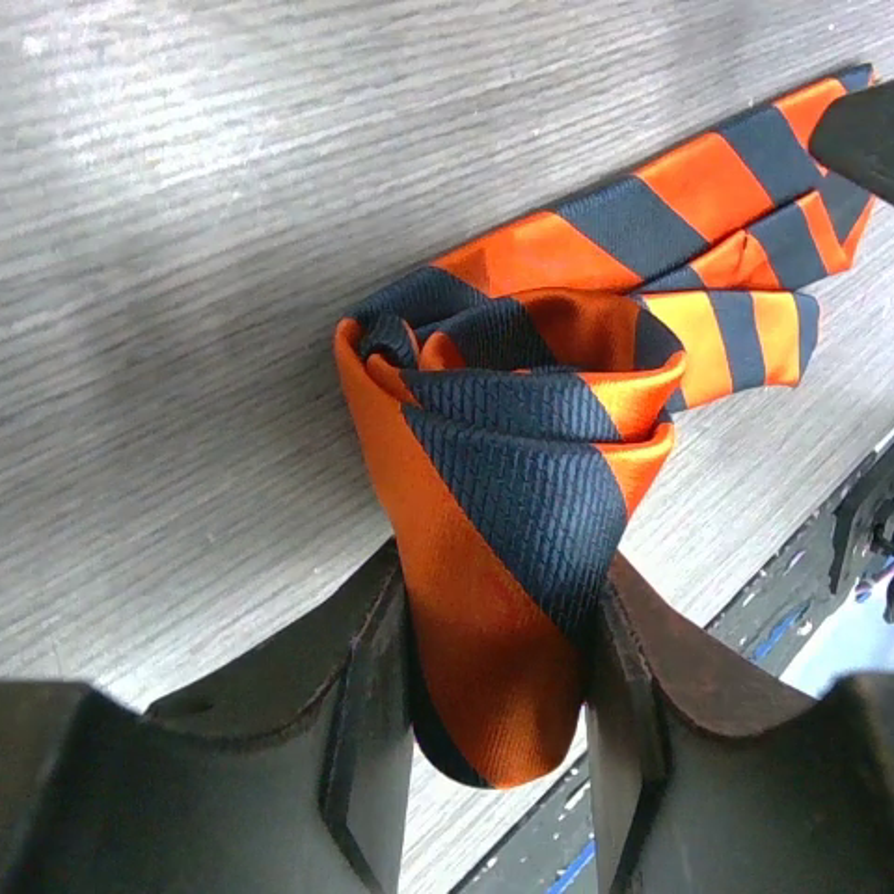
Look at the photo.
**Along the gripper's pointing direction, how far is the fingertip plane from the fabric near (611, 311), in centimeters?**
3.1 cm forward.

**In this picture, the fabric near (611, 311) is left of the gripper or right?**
Hmm, right.

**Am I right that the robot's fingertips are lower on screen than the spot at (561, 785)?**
No.

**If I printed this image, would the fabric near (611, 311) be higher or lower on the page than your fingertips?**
The fabric near (611, 311) is higher in the image.

